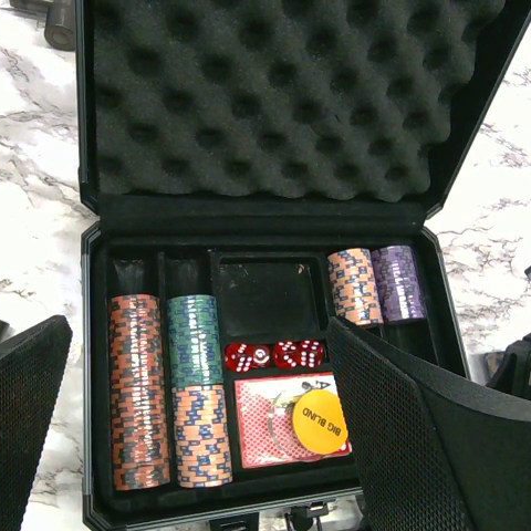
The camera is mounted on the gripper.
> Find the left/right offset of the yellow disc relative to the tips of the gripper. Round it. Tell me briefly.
Maybe 3 inches right.
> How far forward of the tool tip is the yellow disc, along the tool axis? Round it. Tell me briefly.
2 inches forward.
